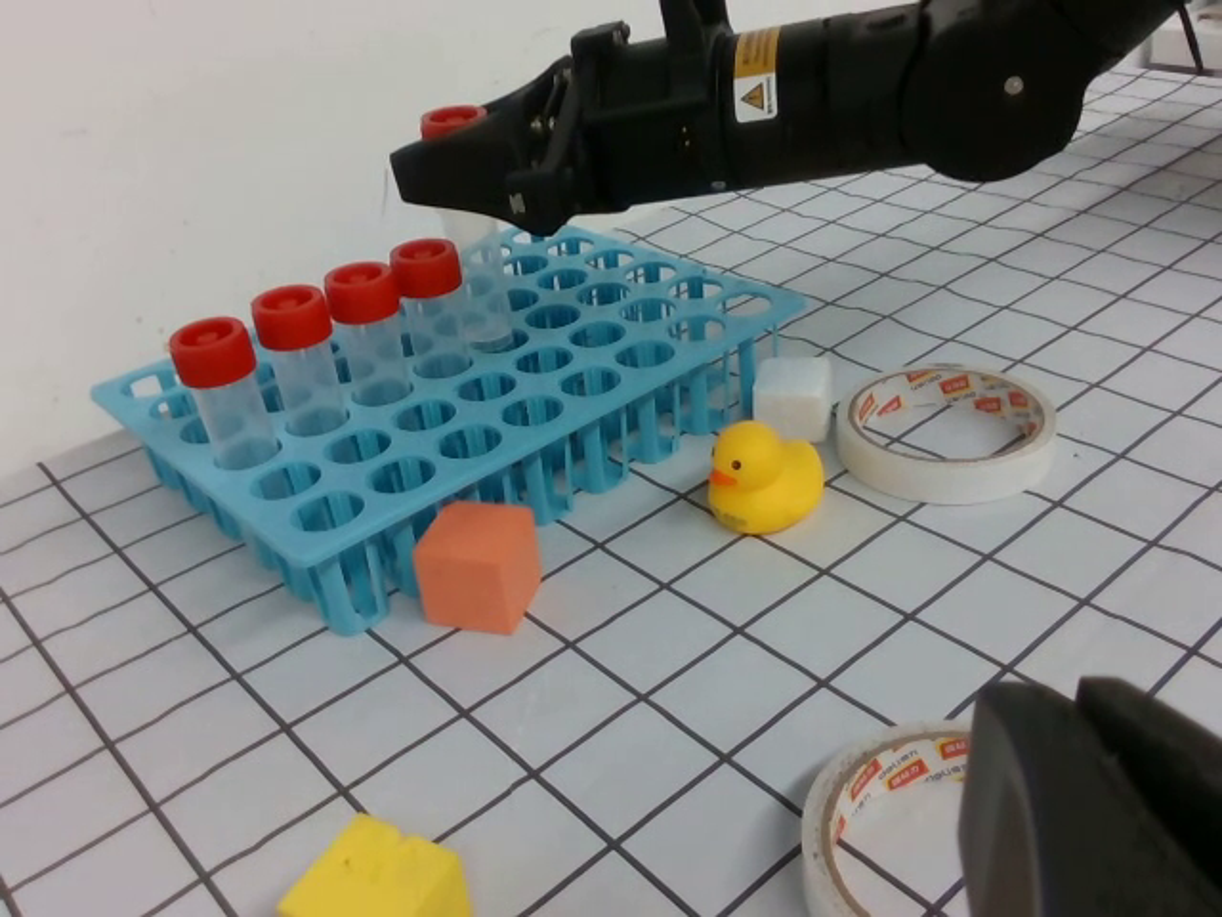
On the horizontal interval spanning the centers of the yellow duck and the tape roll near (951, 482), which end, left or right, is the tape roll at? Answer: right
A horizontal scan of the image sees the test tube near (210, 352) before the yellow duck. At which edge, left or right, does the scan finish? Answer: right
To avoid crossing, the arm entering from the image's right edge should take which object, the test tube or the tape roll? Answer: the tape roll
